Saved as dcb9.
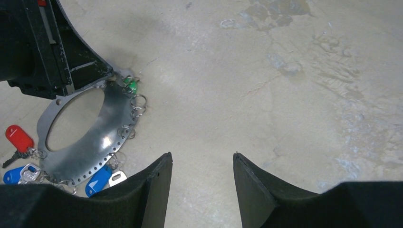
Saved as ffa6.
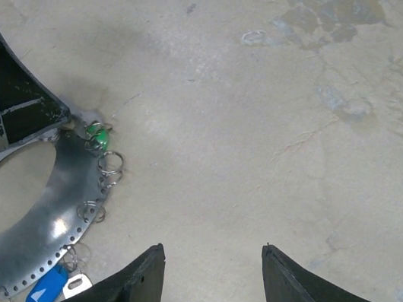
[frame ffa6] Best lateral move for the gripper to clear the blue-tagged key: right.
